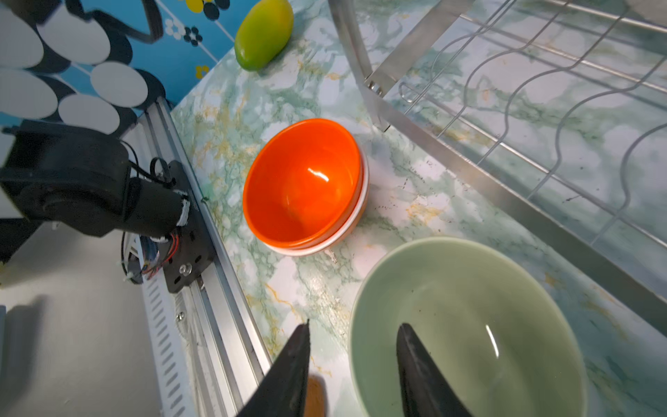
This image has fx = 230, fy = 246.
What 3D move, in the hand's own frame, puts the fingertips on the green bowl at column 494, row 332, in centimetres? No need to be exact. 10 cm to the right / 6 cm down / 5 cm forward
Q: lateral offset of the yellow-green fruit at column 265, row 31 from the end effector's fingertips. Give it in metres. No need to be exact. 0.13 m to the left
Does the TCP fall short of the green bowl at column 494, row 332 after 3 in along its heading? nope
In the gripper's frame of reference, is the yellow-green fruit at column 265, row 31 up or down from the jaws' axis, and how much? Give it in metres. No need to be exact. 0.15 m up
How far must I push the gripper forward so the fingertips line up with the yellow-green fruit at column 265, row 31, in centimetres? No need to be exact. roughly 36 cm
